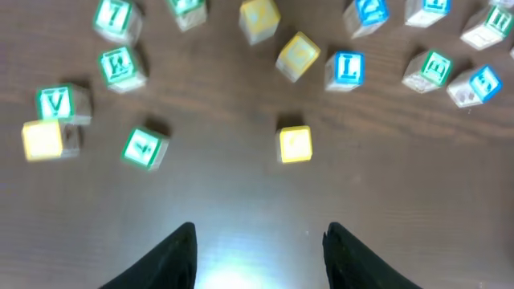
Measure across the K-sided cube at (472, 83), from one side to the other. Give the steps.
Actual size ~ 3.8 cm
Edge pixels: (465, 72), (484, 102)
Size in pixels = sqrt((484 - 465)**2 + (102 - 72)**2) = 36 px
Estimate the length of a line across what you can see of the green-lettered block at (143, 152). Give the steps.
Actual size ~ 3.4 cm
Edge pixels: (138, 165), (153, 131)
Size in pixels = sqrt((153 - 138)**2 + (165 - 131)**2) = 37 px
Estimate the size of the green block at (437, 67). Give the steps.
Actual size ~ 3.1 cm
Edge pixels: (430, 81), (443, 56)
Size in pixels = sqrt((443 - 430)**2 + (81 - 56)**2) = 28 px
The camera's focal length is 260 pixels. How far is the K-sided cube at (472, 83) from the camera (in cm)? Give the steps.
Distance = focal length * actual size / size in pixels = 260 * 3.8 / 36 = 27.4 cm
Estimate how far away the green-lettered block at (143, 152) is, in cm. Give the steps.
Distance = focal length * actual size / size in pixels = 260 * 3.4 / 37 = 23.9 cm
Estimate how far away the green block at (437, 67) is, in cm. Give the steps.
Distance = focal length * actual size / size in pixels = 260 * 3.1 / 28 = 28.8 cm
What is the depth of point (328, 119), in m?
0.290
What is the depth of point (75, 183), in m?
0.263
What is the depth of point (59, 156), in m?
0.237
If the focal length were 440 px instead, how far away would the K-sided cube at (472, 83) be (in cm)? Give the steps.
Distance = focal length * actual size / size in pixels = 440 * 3.8 / 36 = 46.4 cm
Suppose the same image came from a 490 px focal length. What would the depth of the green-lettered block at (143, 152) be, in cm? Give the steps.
Distance = focal length * actual size / size in pixels = 490 * 3.4 / 37 = 45.0 cm
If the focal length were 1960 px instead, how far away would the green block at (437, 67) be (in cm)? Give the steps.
Distance = focal length * actual size / size in pixels = 1960 * 3.1 / 28 = 217.0 cm
